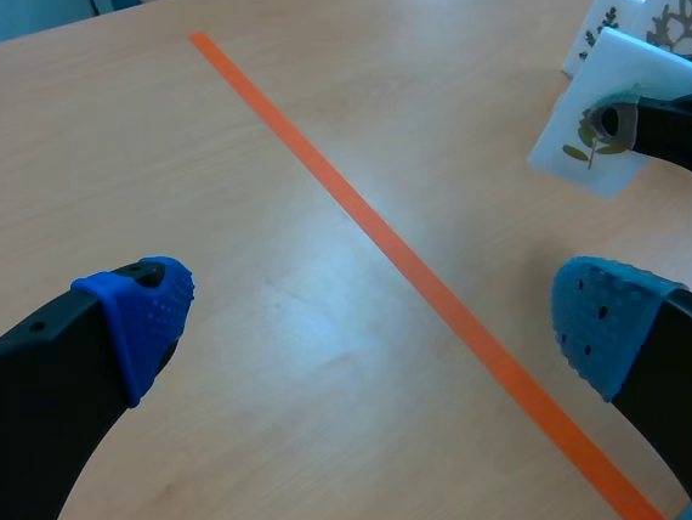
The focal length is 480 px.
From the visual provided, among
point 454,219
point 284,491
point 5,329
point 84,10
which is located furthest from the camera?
point 84,10

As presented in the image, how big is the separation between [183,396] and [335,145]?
25.0 centimetres

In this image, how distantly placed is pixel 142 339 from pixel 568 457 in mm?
279

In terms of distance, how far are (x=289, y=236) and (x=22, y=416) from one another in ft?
1.000

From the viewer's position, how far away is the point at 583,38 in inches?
19.21

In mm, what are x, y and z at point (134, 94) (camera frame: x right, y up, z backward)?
(-208, 163, -459)

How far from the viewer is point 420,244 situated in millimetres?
371

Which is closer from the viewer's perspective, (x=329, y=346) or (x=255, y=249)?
(x=329, y=346)

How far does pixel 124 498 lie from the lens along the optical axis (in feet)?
0.859

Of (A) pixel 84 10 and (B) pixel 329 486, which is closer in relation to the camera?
(B) pixel 329 486

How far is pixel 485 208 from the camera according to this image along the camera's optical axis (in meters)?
0.396

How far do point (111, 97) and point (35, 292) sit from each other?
218 mm

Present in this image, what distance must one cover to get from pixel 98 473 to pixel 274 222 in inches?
8.07

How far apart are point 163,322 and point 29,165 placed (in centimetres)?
39.3

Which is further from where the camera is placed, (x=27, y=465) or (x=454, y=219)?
(x=454, y=219)

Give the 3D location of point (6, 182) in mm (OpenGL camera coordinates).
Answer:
(-283, 64, -388)

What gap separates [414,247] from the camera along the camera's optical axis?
0.370 meters

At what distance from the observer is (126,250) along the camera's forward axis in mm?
355

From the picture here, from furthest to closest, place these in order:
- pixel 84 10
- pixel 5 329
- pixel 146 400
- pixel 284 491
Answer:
pixel 84 10
pixel 5 329
pixel 146 400
pixel 284 491

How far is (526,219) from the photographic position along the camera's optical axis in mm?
392

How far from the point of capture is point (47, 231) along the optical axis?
36.2 cm

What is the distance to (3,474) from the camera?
0.064m

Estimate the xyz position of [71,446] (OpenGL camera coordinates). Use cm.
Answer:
(-4.5, -3.1, -7.7)
